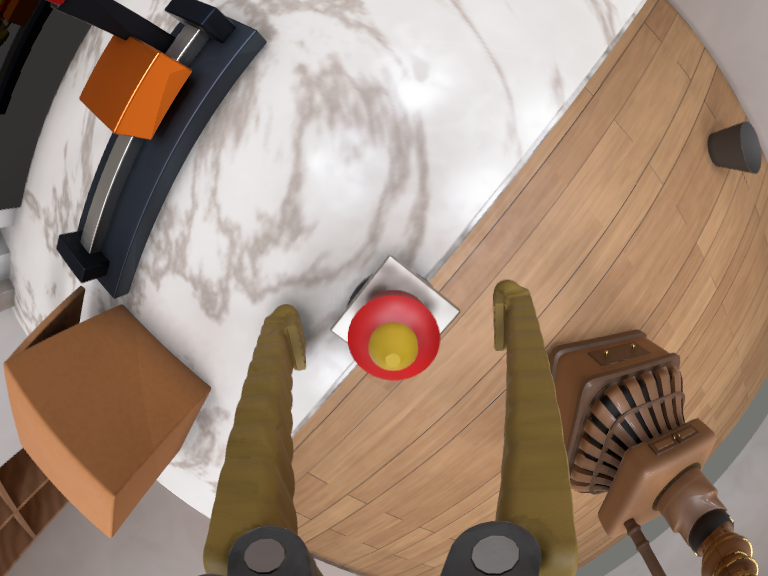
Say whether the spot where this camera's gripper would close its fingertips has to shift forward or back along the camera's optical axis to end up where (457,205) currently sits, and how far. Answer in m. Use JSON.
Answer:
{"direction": "back", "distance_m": 0.022}

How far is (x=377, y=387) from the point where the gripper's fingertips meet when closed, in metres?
1.11

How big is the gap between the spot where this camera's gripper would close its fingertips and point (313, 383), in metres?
0.09

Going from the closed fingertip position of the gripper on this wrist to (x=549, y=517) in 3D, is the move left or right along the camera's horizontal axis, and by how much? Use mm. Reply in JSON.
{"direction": "right", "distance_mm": 26}

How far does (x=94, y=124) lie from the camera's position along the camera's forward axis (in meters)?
0.20

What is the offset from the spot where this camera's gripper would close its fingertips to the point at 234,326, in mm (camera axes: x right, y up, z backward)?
(-133, -10, -9)

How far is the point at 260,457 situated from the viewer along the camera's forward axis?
0.08 m

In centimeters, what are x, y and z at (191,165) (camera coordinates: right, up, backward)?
(-15.5, 9.8, -21.0)

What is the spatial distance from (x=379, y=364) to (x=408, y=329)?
0.03m

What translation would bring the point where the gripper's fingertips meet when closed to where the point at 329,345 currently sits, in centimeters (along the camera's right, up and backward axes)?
(-5.2, -2.2, -0.8)

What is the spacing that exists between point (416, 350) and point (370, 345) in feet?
0.09

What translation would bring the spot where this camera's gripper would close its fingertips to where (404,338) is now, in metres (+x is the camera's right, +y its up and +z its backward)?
(0.001, -0.005, 0.063)

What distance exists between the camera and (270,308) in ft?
0.77

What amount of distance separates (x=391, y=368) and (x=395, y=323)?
0.03m

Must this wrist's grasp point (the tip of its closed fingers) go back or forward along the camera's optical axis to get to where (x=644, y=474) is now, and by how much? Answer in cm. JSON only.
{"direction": "forward", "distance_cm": 31.4}

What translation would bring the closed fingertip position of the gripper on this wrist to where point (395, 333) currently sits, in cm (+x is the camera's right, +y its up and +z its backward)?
(-0.3, -0.2, 6.3)

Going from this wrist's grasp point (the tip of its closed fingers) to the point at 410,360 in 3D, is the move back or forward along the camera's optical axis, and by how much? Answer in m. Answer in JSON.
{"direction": "back", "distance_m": 0.059}

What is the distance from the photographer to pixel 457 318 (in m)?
1.18

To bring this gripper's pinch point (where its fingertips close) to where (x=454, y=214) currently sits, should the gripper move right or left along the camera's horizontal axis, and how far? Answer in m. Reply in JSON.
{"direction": "right", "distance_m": 0.039}

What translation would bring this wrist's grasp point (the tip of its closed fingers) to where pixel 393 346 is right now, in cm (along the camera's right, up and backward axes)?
(-0.5, -0.8, 6.8)
